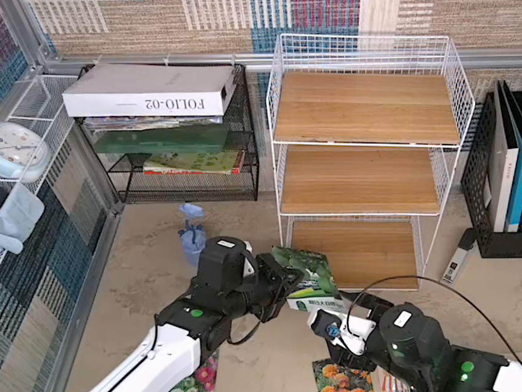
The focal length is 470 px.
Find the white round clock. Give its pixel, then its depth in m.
(15, 152), 0.763 m
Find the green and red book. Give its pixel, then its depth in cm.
(230, 163), 102.9 cm
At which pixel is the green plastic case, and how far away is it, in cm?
(213, 140), 101.5 cm
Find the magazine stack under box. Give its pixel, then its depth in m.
(94, 125), 0.797 m
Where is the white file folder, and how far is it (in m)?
(505, 152), 0.882 m
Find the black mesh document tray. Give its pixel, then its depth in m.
(135, 186), 1.222 m
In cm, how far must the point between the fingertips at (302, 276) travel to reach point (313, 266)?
3.6
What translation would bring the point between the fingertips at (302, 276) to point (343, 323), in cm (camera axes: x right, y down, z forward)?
6.2, 4.6, -20.5
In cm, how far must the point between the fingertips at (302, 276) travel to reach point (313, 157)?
27.5
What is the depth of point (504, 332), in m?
0.990
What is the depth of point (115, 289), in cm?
106.0
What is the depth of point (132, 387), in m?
0.494
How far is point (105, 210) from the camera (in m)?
1.251
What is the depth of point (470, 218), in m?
1.175
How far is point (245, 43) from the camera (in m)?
0.945
